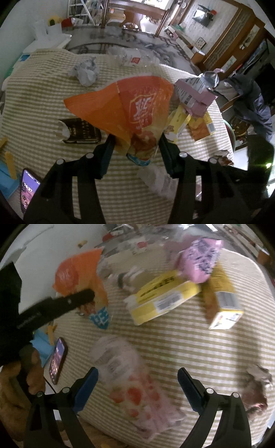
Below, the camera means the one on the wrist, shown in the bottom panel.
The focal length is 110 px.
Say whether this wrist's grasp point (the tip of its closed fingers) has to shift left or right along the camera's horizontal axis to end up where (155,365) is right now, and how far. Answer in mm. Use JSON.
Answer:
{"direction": "right", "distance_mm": 27}

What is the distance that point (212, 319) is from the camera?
0.370 ft

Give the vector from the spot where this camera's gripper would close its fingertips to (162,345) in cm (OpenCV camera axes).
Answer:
(3.8, -2.9, 3.4)

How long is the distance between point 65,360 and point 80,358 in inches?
3.15

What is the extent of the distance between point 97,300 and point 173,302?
4.19 inches

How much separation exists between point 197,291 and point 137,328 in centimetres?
12.1

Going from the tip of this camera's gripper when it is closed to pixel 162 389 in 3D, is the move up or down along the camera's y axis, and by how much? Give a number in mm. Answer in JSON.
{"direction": "down", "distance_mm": 39}

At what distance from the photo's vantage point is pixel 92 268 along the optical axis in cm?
10.6

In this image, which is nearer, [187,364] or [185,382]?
[185,382]

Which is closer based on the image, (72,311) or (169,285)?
(169,285)

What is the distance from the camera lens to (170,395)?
139 mm

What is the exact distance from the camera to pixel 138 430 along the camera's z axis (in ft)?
0.45

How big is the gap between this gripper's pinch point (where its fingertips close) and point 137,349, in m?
0.05

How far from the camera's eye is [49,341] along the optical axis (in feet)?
0.93

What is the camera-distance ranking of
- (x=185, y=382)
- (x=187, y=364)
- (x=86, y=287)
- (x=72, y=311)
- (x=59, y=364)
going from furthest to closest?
(x=72, y=311), (x=59, y=364), (x=187, y=364), (x=86, y=287), (x=185, y=382)

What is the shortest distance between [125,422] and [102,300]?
20.8 cm

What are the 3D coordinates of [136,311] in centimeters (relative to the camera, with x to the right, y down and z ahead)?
(-0.2, -4.0, 14.5)

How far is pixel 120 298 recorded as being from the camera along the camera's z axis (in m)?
0.22

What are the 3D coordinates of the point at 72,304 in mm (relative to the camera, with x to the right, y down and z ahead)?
(-76, -41, 100)

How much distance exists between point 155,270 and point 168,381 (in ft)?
0.76

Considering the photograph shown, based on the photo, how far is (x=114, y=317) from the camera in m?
0.21

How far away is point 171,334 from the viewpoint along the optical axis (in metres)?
0.16

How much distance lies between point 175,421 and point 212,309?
0.567 ft

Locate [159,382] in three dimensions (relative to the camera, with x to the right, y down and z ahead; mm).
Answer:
(33, 64, 151)

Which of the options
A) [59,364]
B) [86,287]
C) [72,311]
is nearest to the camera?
[86,287]

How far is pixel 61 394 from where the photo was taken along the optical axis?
59mm

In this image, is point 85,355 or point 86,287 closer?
point 86,287
